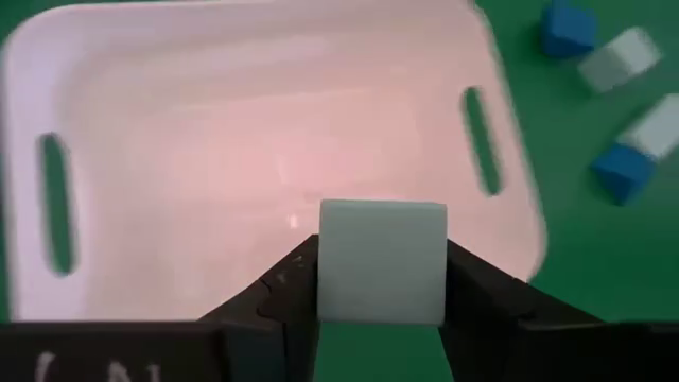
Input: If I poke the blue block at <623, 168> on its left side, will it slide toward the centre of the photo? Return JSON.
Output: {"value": "no"}
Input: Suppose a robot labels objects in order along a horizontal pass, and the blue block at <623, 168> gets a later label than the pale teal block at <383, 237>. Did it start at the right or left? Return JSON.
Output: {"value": "left"}
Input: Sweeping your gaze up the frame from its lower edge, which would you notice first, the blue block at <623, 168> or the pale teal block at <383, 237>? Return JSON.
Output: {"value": "the pale teal block"}
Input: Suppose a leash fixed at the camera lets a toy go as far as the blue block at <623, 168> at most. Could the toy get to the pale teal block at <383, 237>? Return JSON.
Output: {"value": "yes"}
